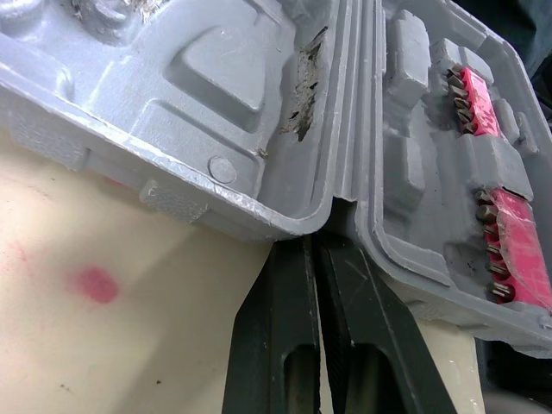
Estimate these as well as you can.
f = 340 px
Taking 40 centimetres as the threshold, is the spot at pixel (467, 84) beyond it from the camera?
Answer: no
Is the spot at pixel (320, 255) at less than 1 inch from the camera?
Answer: no
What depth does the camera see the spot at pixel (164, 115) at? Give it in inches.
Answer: 3.7 inches, roughly.
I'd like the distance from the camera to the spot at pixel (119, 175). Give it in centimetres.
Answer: The camera is 7.7 centimetres from the spot at pixel (119, 175).
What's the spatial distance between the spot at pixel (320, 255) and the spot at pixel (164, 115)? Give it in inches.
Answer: My estimate is 2.3 inches.
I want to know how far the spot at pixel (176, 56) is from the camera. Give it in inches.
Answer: Close to 4.0 inches.
